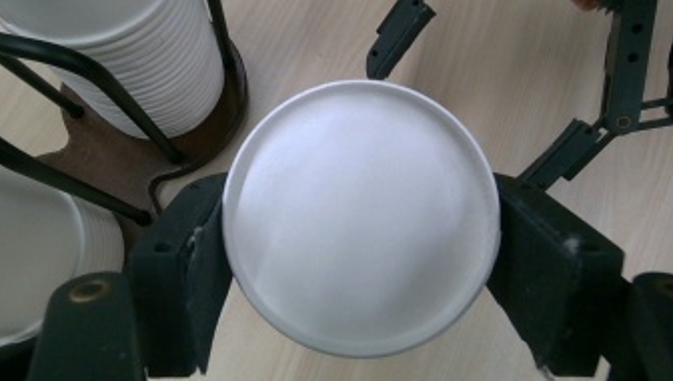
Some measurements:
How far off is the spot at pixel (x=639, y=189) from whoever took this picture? 27.2 cm.
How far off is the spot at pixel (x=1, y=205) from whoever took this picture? 14.1 cm.
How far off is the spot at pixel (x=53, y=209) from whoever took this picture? 17.0 cm.
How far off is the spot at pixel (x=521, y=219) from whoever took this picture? 8.6 cm.
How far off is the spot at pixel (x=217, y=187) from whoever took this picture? 9.4 cm.
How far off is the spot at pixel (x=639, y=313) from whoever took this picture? 6.6 cm.
